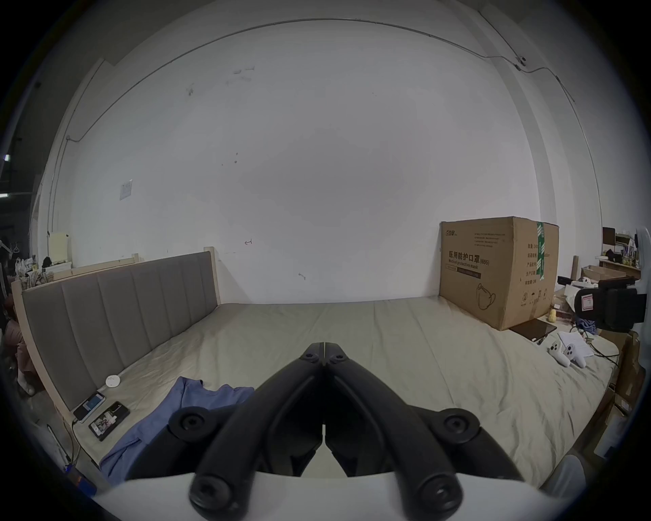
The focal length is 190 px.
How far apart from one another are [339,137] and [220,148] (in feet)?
2.672

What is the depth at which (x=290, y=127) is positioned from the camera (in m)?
1.044

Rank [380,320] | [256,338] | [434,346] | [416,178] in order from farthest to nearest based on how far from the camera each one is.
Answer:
[416,178]
[380,320]
[256,338]
[434,346]

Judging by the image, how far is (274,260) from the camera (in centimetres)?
116.1

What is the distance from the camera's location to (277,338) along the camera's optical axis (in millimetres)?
731

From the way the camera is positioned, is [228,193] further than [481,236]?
Yes

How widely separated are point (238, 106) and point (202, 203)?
0.770 m

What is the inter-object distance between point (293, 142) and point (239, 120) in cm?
47.0

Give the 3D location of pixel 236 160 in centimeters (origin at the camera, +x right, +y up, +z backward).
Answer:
(-58.9, 66.8, -107.4)

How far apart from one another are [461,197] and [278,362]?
143.3cm

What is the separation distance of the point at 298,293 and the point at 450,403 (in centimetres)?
99.7

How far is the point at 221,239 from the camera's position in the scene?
1144 mm

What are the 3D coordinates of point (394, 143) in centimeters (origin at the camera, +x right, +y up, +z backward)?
(44.0, 76.0, -104.6)

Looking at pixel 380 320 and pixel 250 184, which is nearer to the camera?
pixel 380 320

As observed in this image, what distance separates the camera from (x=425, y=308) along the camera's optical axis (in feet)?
3.148

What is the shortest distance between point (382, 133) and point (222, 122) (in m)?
1.130

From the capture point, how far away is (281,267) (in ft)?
3.826

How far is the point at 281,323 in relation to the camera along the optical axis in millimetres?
874

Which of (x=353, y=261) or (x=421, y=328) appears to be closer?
(x=421, y=328)

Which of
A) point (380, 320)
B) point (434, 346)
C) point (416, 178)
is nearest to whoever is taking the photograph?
point (434, 346)

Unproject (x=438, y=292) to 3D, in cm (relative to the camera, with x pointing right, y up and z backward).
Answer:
(78.4, -21.8, -118.2)

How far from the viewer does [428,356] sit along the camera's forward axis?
0.534 meters

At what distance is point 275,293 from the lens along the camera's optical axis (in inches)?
46.72
